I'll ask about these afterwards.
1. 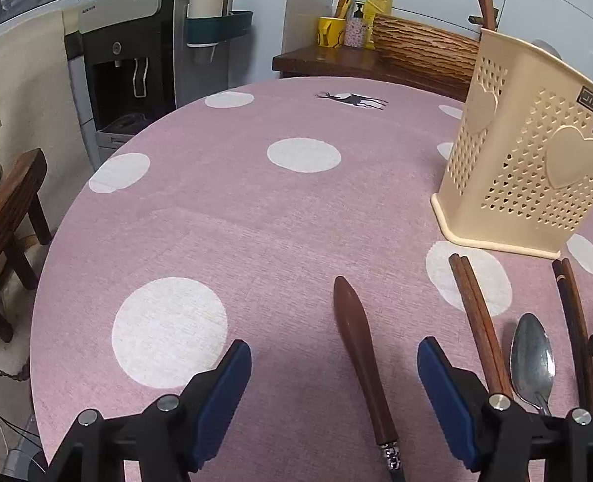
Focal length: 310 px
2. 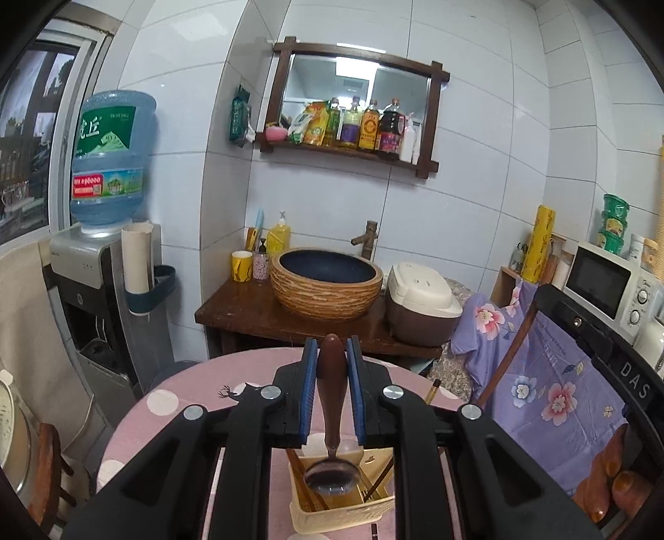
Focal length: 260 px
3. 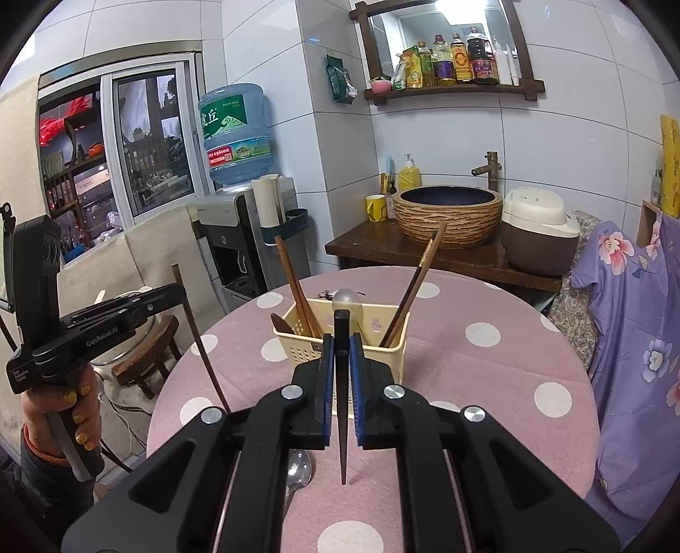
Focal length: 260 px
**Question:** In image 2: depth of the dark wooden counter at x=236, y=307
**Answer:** 0.781 m

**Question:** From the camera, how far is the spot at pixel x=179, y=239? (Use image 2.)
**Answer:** 0.687 m

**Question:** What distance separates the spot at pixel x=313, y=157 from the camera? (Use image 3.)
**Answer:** 0.867 m

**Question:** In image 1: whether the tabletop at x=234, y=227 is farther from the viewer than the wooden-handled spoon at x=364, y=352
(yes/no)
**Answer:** yes

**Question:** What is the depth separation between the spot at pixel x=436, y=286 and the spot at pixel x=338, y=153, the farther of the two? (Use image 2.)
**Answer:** 0.226 m

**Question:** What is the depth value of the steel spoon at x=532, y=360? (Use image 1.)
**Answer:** 0.121 m

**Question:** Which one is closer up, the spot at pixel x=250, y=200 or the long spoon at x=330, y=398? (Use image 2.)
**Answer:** the long spoon at x=330, y=398

